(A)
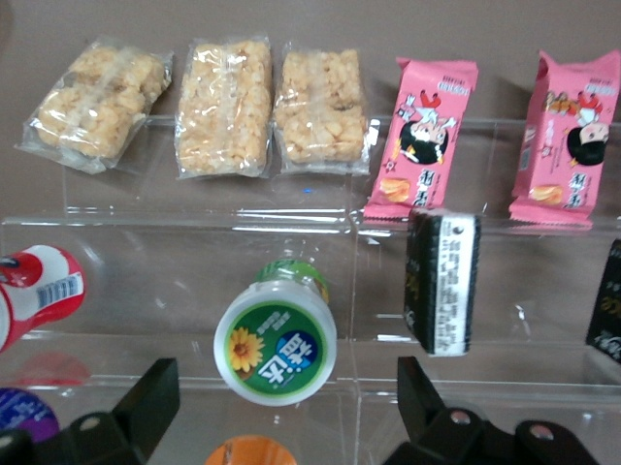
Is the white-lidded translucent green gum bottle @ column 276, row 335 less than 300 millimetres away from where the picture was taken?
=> Yep
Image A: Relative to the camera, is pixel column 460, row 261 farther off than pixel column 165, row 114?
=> Nope
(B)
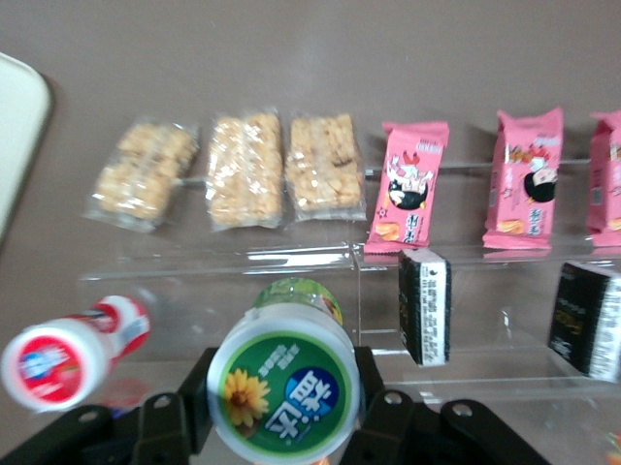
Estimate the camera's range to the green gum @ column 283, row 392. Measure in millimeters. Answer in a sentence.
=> It's roughly 124 millimetres from the lens.
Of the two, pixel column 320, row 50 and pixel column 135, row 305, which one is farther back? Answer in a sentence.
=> Pixel column 320, row 50 is farther.
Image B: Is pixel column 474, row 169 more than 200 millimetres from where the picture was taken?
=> Yep
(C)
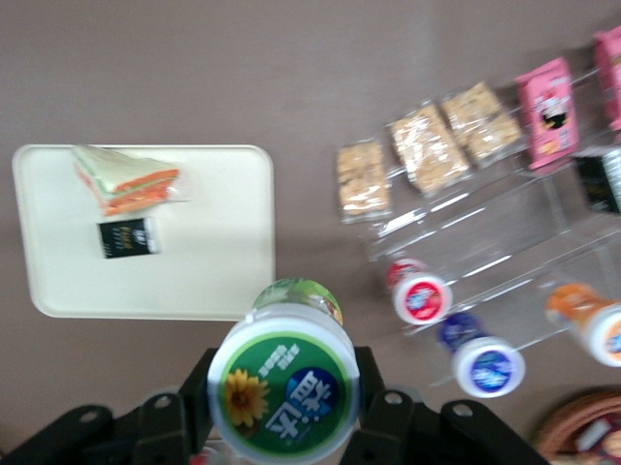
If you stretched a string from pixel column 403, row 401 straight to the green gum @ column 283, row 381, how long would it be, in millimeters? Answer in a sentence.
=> I get 41 millimetres.
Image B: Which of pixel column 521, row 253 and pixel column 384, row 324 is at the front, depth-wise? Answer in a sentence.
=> Pixel column 521, row 253 is nearer the lens.
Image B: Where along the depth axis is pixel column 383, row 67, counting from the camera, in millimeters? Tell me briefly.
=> Somewhere near 375 millimetres.
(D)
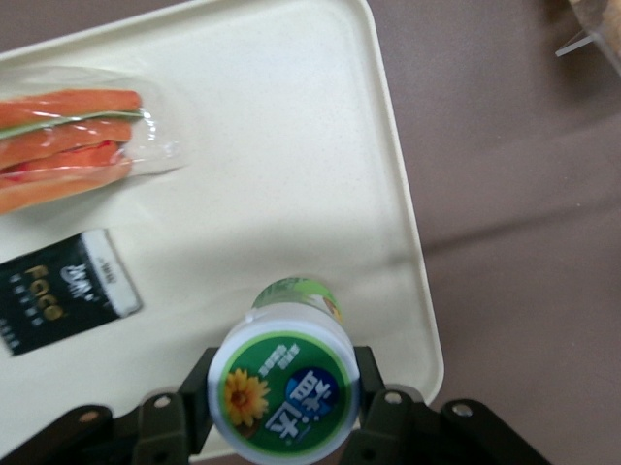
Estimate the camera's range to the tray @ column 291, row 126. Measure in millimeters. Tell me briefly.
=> Roughly 216 millimetres from the viewpoint.
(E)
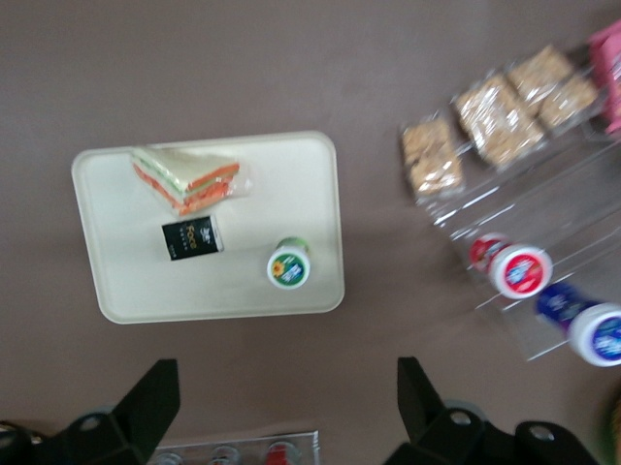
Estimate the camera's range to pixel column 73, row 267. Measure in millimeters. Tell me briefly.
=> Estimated at 570 millimetres.
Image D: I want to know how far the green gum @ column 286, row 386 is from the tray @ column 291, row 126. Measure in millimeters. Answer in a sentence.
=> It comes to 146 millimetres.
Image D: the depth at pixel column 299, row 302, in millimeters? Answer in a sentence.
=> The depth is 145 millimetres.
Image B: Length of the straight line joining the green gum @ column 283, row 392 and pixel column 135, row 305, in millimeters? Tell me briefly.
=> Around 227 millimetres, point to point.
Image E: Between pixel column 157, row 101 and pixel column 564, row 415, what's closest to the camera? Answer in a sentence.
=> Pixel column 157, row 101 is nearer.
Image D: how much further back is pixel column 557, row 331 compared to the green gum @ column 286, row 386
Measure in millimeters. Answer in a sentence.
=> Depth difference is 110 millimetres.
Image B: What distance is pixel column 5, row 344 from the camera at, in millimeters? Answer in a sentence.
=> I'd say 406 millimetres.
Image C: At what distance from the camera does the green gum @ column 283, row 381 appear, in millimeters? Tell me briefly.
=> Maybe 124 millimetres.
